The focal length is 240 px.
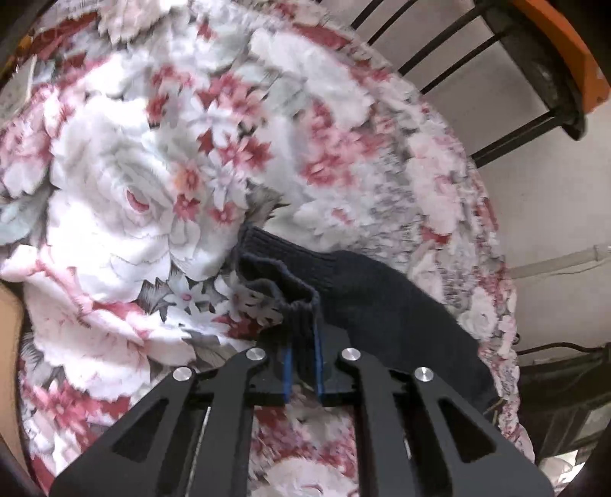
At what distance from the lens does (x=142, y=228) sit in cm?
8.1

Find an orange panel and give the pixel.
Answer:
(565, 46)

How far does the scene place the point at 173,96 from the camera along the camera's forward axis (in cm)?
7.7

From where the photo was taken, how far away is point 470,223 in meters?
0.22

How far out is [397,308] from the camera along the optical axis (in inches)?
5.66

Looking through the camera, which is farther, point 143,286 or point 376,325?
point 376,325

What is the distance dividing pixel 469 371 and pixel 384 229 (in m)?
0.20

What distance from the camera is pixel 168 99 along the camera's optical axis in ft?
0.25

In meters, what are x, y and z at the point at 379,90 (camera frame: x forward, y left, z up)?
(0.169, -0.070, 0.145)

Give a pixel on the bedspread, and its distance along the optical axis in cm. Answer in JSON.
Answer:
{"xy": [134, 191], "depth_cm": 7.6}

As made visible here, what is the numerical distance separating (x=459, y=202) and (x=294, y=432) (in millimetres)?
260

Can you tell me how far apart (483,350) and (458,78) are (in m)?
0.68

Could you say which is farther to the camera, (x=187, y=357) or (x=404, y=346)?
(x=404, y=346)

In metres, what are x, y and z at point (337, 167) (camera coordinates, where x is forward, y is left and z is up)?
(0.128, -0.020, 0.048)

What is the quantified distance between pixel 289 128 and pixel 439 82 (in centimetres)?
68.4

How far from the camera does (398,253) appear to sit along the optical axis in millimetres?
154

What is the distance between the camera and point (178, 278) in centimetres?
9.3

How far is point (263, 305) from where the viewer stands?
11.4 centimetres

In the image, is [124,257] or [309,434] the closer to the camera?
[124,257]
